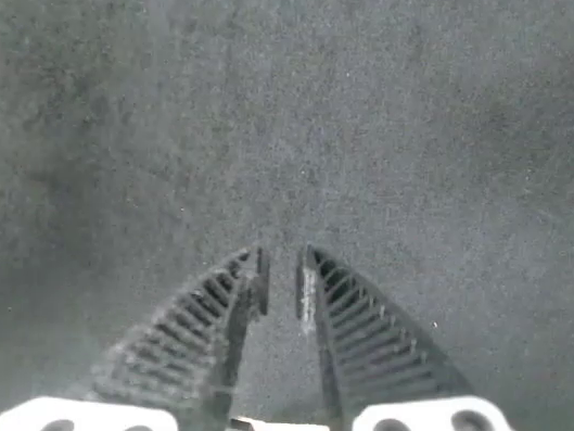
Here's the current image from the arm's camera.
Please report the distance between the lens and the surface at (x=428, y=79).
Its depth is about 20 centimeters.
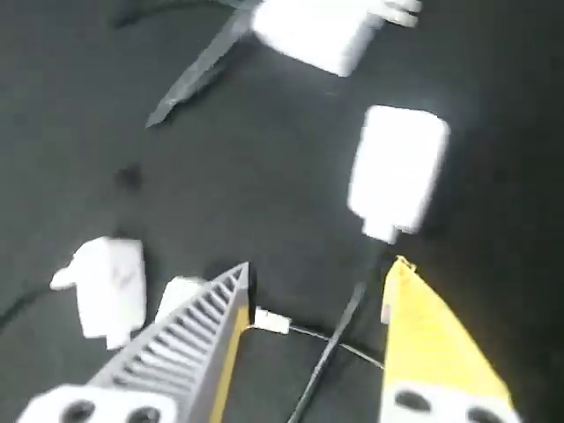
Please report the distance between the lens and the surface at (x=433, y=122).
Its depth is about 17 centimeters.
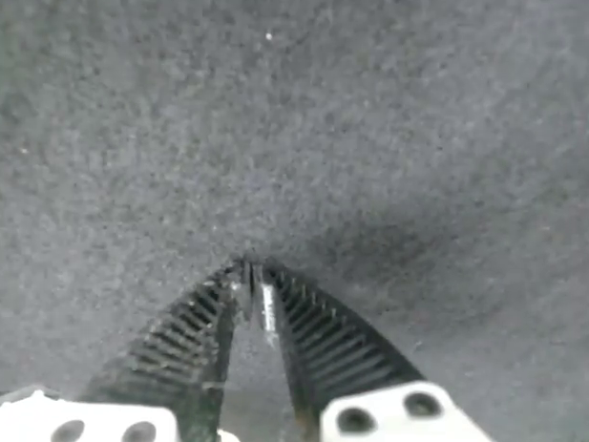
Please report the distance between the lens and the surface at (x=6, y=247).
Its depth is about 12 centimeters.
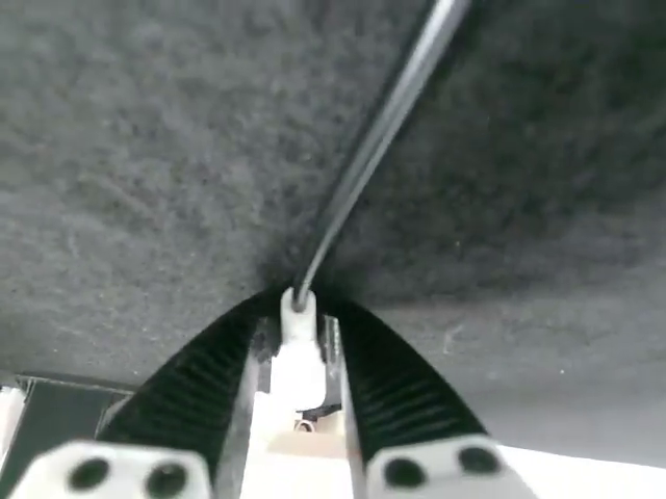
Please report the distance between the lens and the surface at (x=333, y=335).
Its depth is about 12 centimeters.
